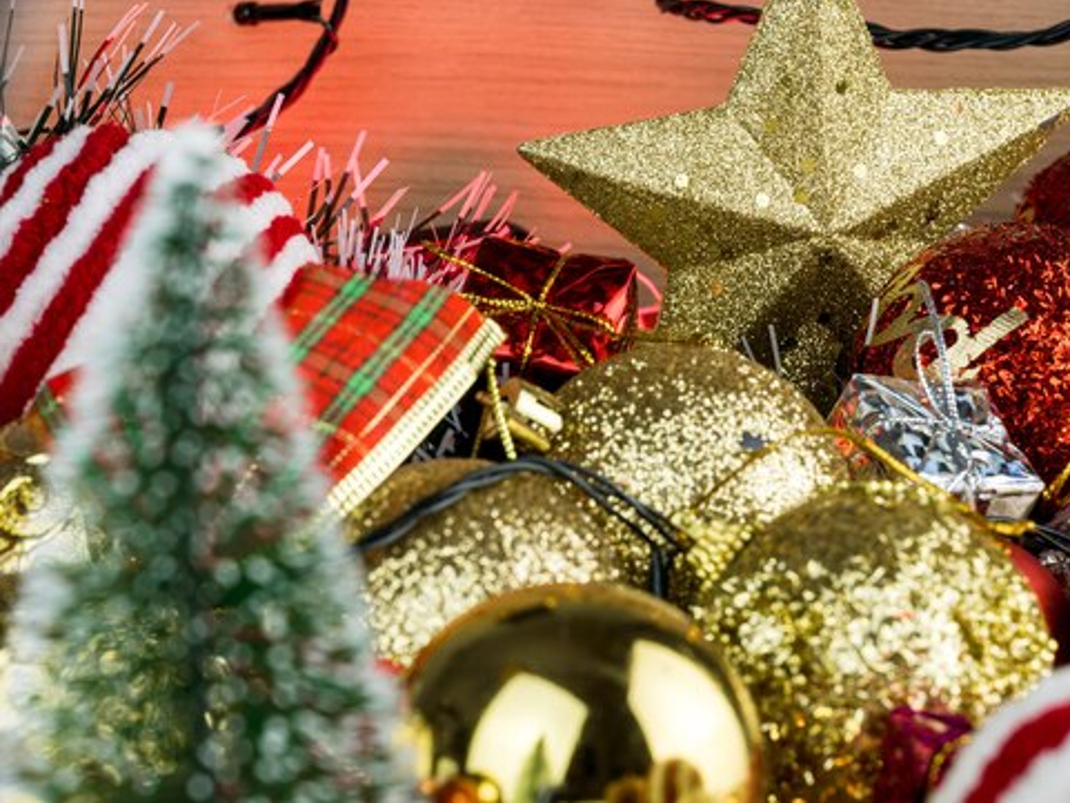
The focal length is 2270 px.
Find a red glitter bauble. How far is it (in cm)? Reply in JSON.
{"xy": [1035, 352], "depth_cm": 48.1}
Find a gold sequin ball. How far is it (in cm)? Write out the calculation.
Position in the image: (697, 445)
Endpoints: (559, 399), (844, 479)
Size in pixels = √((844 - 559)² + (479 - 399)²) = 296 px
Physical size ≈ 5.6 cm
Depth = focal length × physical size / size in pixels = 2270 × 5.6 / 296 = 42.9 cm
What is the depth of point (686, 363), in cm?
44.3
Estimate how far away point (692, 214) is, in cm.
52.1
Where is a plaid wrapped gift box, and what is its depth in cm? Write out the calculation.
Position in the image: (379, 368)
Endpoints: (348, 514), (397, 283)
Size in pixels = √((397 - 348)² + (514 - 283)²) = 236 px
Physical size ≈ 4.2 cm
Depth = focal length × physical size / size in pixels = 2270 × 4.2 / 236 = 40.4 cm
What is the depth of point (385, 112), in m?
0.61
